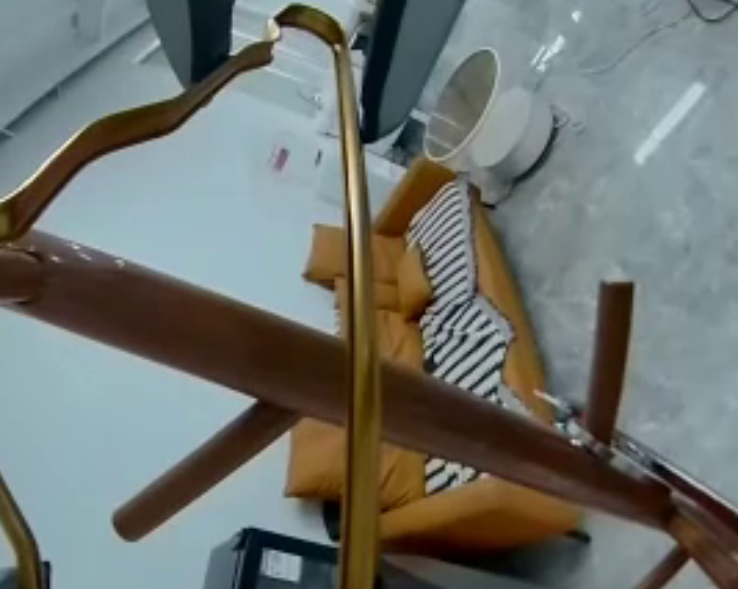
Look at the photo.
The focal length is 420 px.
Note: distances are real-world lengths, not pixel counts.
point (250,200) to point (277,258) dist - 47 cm
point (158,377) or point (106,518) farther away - Point (158,377)
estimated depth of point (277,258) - 215 cm
